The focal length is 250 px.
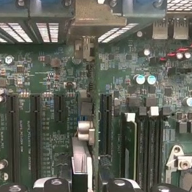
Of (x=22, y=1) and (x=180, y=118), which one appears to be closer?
(x=22, y=1)

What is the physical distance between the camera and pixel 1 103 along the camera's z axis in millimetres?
212

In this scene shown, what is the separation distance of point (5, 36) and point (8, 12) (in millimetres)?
63

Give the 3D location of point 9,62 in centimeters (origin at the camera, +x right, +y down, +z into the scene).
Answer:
(-7.5, -2.9, 21.1)

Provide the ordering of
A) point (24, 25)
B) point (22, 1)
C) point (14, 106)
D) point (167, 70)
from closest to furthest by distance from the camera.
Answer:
point (22, 1) → point (24, 25) → point (14, 106) → point (167, 70)

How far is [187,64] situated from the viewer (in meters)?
0.235

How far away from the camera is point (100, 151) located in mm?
227

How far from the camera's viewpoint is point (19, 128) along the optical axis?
217 mm

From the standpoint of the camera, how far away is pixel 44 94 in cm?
21.9

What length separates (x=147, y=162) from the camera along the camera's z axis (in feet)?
0.772

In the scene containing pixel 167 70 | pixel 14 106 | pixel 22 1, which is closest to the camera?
pixel 22 1

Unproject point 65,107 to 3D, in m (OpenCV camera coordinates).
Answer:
(-0.027, 0.010, 0.222)

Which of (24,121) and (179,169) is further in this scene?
(179,169)

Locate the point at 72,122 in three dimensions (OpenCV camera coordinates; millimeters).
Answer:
(-21, 24, 225)

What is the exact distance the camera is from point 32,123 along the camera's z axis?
217 millimetres

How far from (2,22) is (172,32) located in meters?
0.149

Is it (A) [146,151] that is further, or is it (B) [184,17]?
(A) [146,151]

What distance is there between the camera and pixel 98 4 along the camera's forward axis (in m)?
0.112

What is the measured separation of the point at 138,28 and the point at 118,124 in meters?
0.109

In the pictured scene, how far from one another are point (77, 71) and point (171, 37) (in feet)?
0.276

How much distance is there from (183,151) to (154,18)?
160 mm

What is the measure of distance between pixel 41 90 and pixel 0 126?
49 millimetres

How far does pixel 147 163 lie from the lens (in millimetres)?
236
